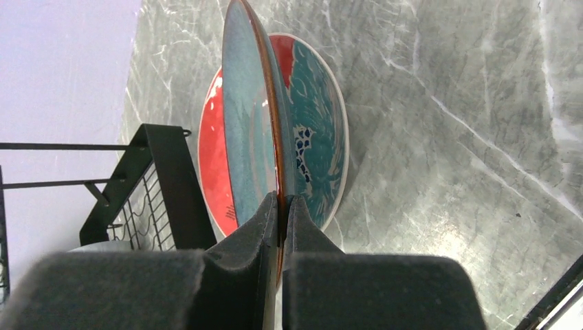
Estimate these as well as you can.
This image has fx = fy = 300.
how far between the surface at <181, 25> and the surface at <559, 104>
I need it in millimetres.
466 millimetres.

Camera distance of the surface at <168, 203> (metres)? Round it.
0.33 metres.

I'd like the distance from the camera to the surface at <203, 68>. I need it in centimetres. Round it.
41 centimetres.

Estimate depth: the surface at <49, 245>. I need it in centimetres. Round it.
69 centimetres.

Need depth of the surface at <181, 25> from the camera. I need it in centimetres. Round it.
45 centimetres.

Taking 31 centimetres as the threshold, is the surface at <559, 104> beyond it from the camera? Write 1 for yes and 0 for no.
0

